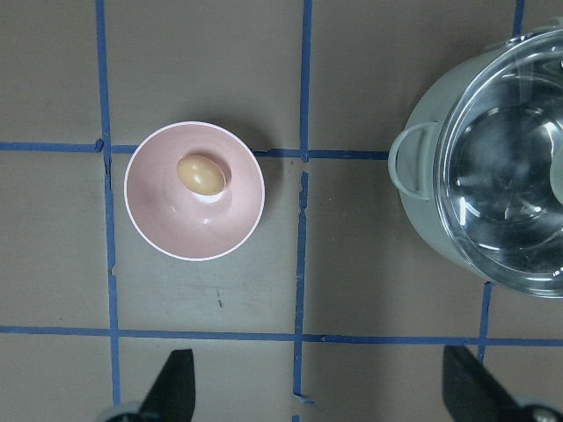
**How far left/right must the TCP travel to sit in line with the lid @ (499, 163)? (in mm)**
right 223

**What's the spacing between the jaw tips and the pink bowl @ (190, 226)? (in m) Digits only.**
0.358

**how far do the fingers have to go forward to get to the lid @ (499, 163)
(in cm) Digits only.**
29.4

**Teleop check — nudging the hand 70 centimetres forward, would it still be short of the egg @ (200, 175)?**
nope

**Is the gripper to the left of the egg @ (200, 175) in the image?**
nope

